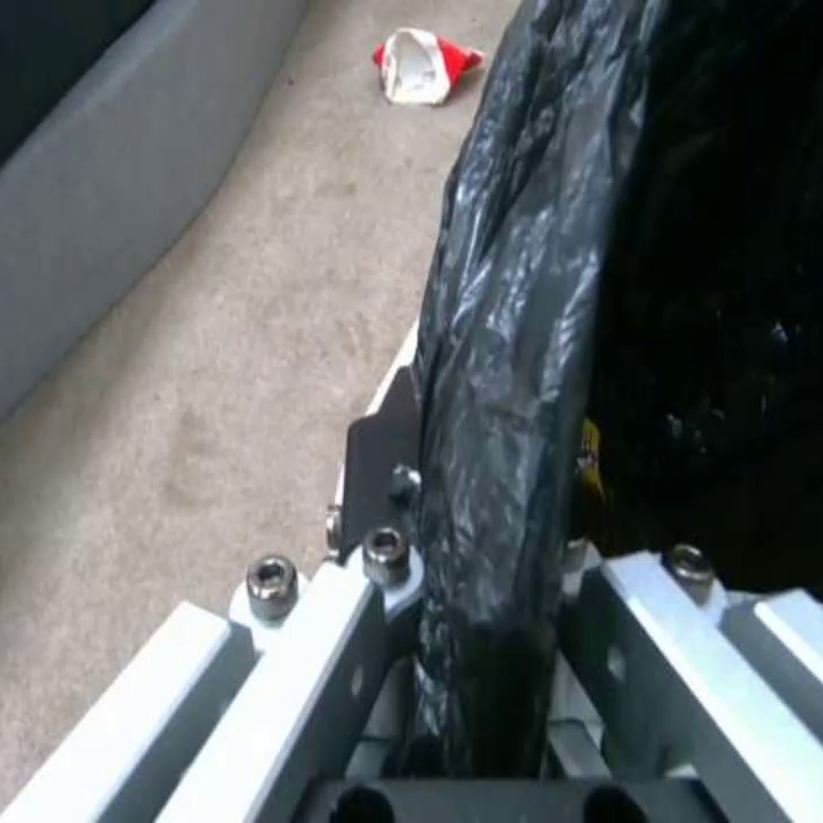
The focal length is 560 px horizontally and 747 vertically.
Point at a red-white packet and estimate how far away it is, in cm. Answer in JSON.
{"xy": [420, 64], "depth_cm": 78.0}
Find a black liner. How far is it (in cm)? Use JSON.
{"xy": [524, 343], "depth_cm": 9.3}
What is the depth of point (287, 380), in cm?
57.0
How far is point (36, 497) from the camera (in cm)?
54.9
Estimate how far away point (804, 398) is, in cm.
18.2
